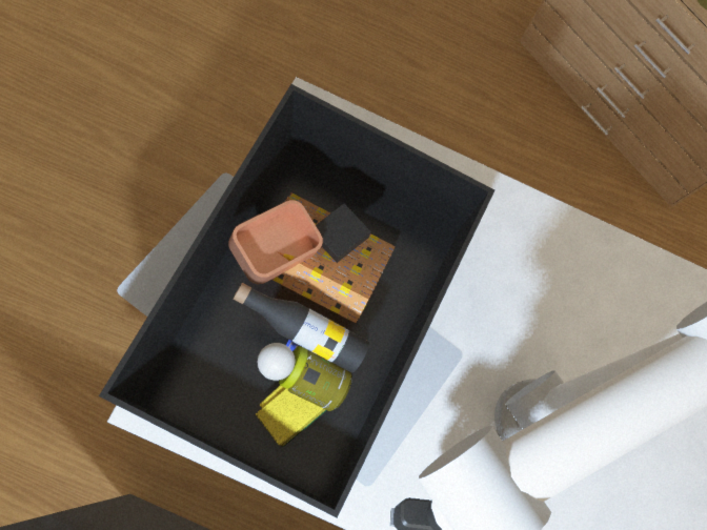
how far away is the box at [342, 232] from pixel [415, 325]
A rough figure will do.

~0.2 meters

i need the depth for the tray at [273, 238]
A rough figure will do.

~1.2 meters

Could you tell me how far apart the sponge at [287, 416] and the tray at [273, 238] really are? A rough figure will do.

~0.3 meters

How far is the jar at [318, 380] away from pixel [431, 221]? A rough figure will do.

~0.4 meters

